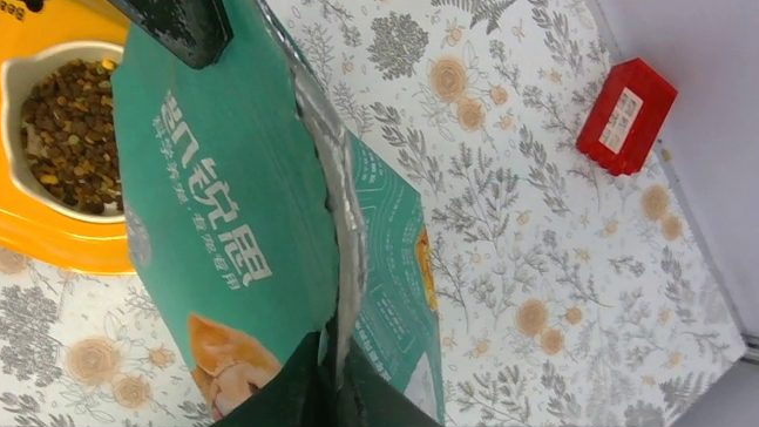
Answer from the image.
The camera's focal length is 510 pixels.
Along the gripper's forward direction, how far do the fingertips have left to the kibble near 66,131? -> Looks like 22.6 centimeters.
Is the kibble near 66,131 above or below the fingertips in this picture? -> The kibble near 66,131 appears above the fingertips in the picture.
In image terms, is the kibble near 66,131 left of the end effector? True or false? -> true
